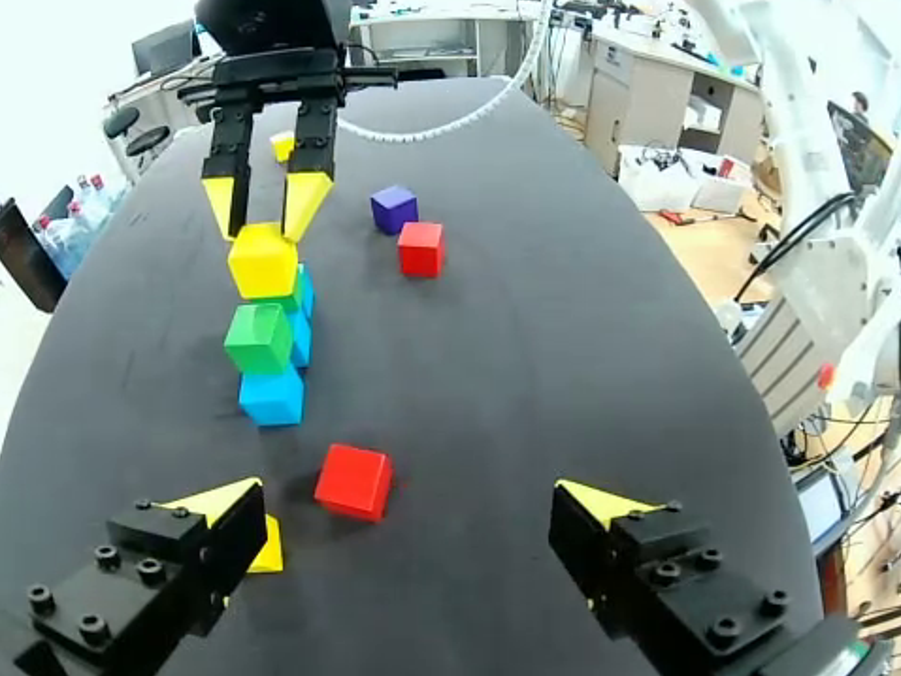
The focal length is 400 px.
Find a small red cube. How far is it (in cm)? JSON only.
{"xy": [357, 475], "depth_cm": 18.9}
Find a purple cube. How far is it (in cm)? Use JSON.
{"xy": [394, 206], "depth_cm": 32.5}
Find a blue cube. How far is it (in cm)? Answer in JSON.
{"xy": [272, 398], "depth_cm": 21.9}
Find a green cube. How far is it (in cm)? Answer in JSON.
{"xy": [261, 332], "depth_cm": 21.1}
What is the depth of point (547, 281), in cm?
29.8
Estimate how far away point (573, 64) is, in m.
1.891
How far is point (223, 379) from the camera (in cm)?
26.6
